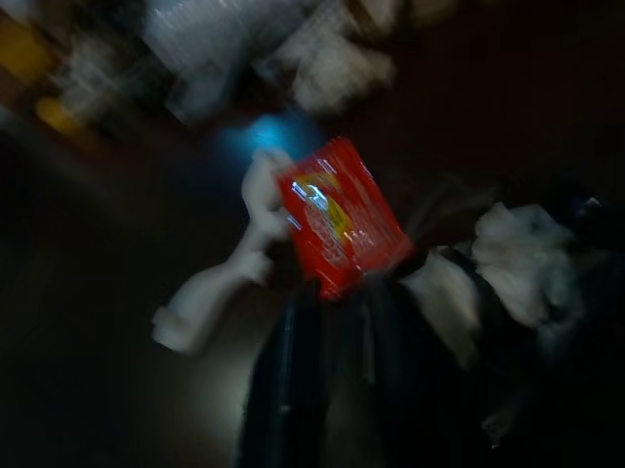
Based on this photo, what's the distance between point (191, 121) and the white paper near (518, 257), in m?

0.239 metres

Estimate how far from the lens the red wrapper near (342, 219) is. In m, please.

0.179 metres

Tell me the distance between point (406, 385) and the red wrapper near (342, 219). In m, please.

0.114 metres

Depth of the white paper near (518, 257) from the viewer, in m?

0.128 metres

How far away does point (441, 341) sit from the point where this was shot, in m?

0.080 metres

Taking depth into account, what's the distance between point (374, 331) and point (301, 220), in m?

0.108 metres

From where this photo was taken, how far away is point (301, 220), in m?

0.184 metres

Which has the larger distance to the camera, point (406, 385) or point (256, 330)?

point (256, 330)

